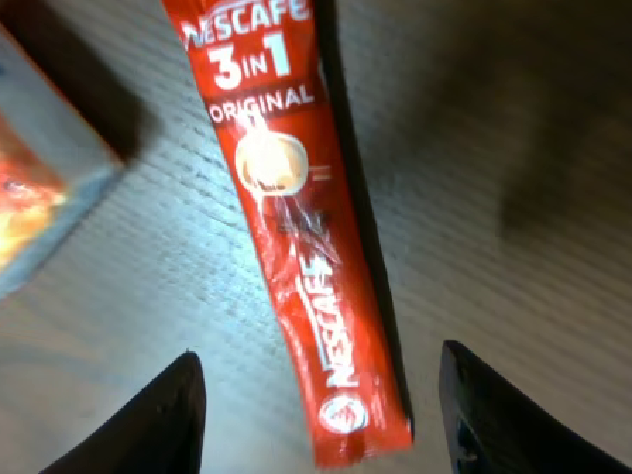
### How far does the TCP still need to travel forward to reach the level of the red snack bag at (x=240, y=10)? Say it as you would aloud.
three centimetres

### What is the two-direction offset between the gripper axis and the red snack bag at (x=240, y=10)? Say it as you would aloud.
one centimetre left; seven centimetres up

